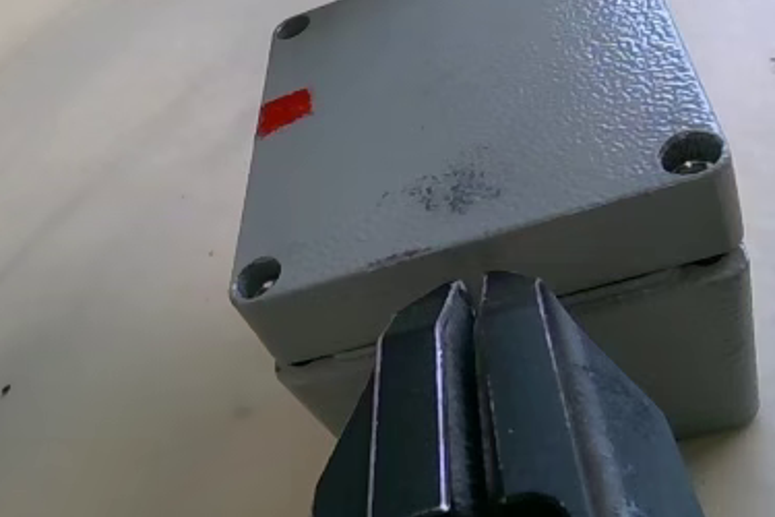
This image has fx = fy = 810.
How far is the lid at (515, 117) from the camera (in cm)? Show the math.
Physical size ≈ 6.7 cm
Edges: (249, 185), (694, 72)
Size in pixels = sqrt((694 - 249)^2 + (185 - 72)^2) = 459 px
Distance = focal length * physical size / size in pixels = 810 * 6.7 / 459 = 11.8 cm
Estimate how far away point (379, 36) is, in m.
0.140
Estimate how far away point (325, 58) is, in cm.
14.1
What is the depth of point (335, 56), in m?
0.141
